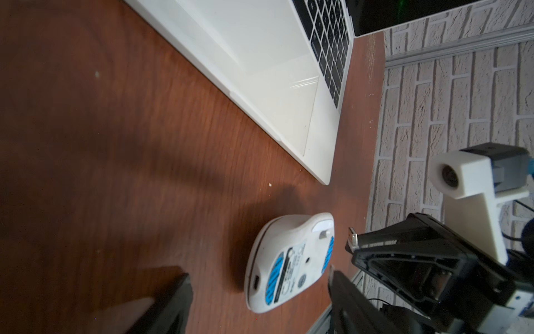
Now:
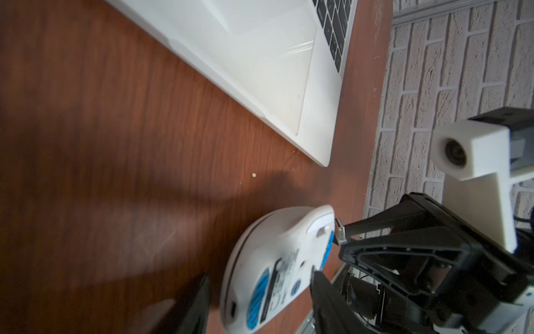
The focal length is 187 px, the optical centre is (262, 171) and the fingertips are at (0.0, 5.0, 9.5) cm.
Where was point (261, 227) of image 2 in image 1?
[277, 223]
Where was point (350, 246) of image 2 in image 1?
[361, 251]
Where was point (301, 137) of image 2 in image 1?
[307, 158]
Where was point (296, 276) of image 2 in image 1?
[303, 269]
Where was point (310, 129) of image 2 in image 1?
[314, 149]
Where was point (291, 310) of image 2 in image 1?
[297, 304]
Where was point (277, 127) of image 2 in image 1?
[288, 148]
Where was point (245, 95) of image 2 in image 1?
[268, 124]
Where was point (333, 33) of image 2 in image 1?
[331, 79]
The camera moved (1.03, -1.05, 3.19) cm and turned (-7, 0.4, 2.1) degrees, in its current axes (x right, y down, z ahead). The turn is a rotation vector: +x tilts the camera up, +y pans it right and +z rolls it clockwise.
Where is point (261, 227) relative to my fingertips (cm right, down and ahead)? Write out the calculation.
Same point in image 1: (277, 223)
Lens distortion: small
With the camera's turn undone = (277, 223) rotated by (7, -0.4, -2.1) degrees = (277, 199)
Disparity in y = 199 - 227 = -28 px
Pixels from centre = 199 - 171 = 28 px
Depth = (focal length · move down - pixels from centre · move ahead) / disparity = (187 · (-1.05) - 28 · 3.19) / (-28) = (-196.35 - 89.32) / (-28) = -285.67 / (-28) = 10.2 cm
Right of the camera ≈ -0.1 cm
Down from the camera ≈ 2.8 cm
Offset = (right, down, depth) - fingertips = (-0.1, 2.8, 10.2) - (0.0, 5.0, 9.5) = (-0.1, -2.2, 0.7) cm
Would the fingertips close on that exact spot? no
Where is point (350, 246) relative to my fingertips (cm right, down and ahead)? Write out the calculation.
Same point in image 1: (361, 251)
Lens distortion: small
With the camera's turn undone = (361, 251) rotated by (7, -0.4, -2.1) degrees = (358, 222)
Disparity in y = 222 - 246 = -24 px
Pixels from centre = 222 - 171 = 51 px
Depth = (focal length · move down - pixels from centre · move ahead) / disparity = (187 · (-1.05) - 51 · 3.19) / (-24) = (-196.35 - 162.69) / (-24) = -359.04 / (-24) = 15.0 cm
Right of the camera ≈ 7.0 cm
Down from the camera ≈ 5.6 cm
Offset = (right, down, depth) - fingertips = (7.0, 5.6, 15.0) - (0.0, 5.0, 9.5) = (7.0, 0.6, 5.5) cm
Would the fingertips close on that exact spot? no
